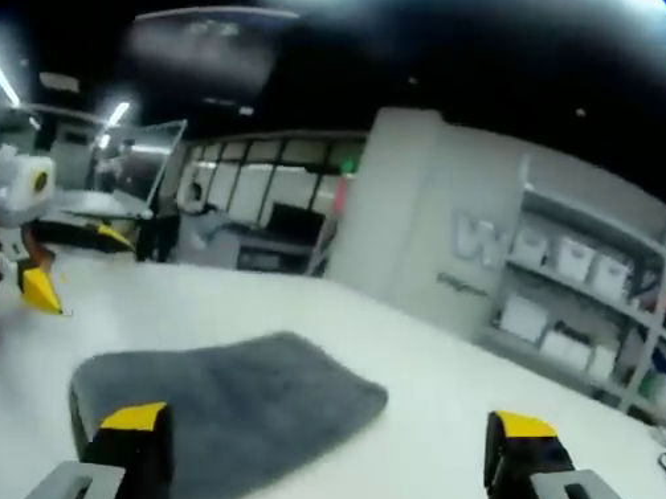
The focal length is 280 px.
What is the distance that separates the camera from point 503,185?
8.213 ft

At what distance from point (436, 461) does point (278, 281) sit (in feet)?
2.48

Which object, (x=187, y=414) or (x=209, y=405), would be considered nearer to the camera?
(x=187, y=414)

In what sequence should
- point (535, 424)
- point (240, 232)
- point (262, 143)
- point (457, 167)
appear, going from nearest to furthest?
point (535, 424)
point (240, 232)
point (457, 167)
point (262, 143)

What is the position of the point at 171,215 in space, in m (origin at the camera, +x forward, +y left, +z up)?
(2.881, 1.869, 0.453)

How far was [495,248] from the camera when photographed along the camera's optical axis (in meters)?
2.50

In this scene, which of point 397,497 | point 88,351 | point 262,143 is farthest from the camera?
point 262,143

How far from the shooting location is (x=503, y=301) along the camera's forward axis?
211.7 cm

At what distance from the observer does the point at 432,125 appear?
3033mm

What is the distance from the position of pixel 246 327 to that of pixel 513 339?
201.5 cm

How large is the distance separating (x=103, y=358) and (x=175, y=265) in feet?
1.74

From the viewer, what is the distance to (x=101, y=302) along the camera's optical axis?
13.06 inches

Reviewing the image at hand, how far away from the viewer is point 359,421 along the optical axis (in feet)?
0.89

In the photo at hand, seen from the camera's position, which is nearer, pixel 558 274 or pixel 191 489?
pixel 191 489

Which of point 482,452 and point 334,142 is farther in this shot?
point 334,142

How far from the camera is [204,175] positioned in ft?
19.65

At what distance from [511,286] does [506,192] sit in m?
1.02

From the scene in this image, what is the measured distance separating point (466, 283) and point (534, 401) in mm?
2291

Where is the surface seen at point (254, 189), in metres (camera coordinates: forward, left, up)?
(5.215, 1.490, 1.178)

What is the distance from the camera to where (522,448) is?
0.185 ft

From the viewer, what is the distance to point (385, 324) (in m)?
0.80

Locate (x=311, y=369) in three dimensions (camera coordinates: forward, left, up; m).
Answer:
(0.356, 0.028, -0.163)

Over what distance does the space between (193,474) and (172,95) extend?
0.81 meters
